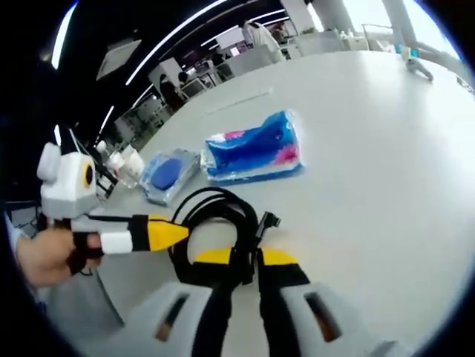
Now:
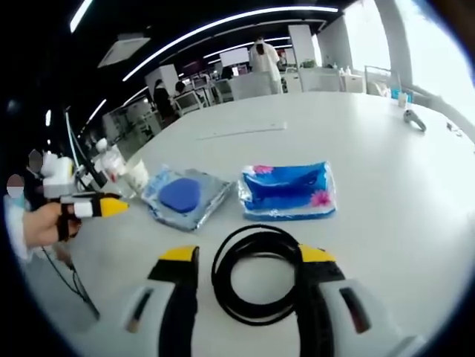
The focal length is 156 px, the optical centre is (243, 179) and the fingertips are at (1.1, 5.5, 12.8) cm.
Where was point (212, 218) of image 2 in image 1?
[185, 190]
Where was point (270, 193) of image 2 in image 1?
[234, 156]
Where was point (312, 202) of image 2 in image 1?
[277, 159]
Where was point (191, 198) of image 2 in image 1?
[171, 176]
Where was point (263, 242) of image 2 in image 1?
[214, 206]
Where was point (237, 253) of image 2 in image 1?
[192, 220]
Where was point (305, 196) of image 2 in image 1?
[271, 154]
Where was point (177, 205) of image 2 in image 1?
[161, 184]
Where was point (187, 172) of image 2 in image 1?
[174, 152]
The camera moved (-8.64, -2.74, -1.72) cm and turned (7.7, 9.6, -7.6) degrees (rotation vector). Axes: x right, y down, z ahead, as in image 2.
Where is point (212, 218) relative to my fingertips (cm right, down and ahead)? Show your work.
Match in image 1: (185, 190)
Lens distortion: small
With the camera's turn undone = (185, 190) rotated by (-7.7, -9.6, 7.6) degrees = (149, 203)
Disparity in x = 149 - 212 = -63 px
Pixels from centre = 149 - 243 = -94 px
Depth = (focal length * move right - pixels from centre * move ahead) / disparity = (156 * (-8.64) - (-94) * (-1.72)) / (-63) = (-1347.84 - 161.68) / (-63) = -1509.52 / (-63) = 24.0 cm
Right of the camera ≈ -4.9 cm
Down from the camera ≈ 6.3 cm
From the fingertips = (right, down, depth) - fingertips = (-4.9, 6.3, 24.0) - (1.1, 5.5, 12.8) = (-6.0, 0.8, 11.2) cm
Between the fingers? no
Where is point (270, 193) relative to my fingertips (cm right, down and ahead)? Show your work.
Match in image 1: (234, 156)
Lens distortion: small
With the camera's turn undone = (234, 156) rotated by (-7.7, -9.6, 7.6) degrees = (209, 174)
Disparity in x = 209 - 270 = -61 px
Pixels from centre = 209 - 243 = -34 px
Depth = (focal length * move right - pixels from centre * move ahead) / disparity = (156 * (-8.64) - (-34) * (-1.72)) / (-61) = (-1347.84 - 58.48) / (-61) = -1406.32 / (-61) = 23.1 cm
Right of the camera = (x - centre x) * depth / focal length = (270 - 243) * 23.1 / 156 = 4.0 cm
Down from the camera = (y - centre y) * depth / focal length = (193 - 179) * 23.1 / 156 = 2.1 cm
From the fingertips = (right, down, depth) - fingertips = (4.0, 2.1, 23.1) - (1.1, 5.5, 12.8) = (2.9, -3.4, 10.3) cm
Between the fingers? no
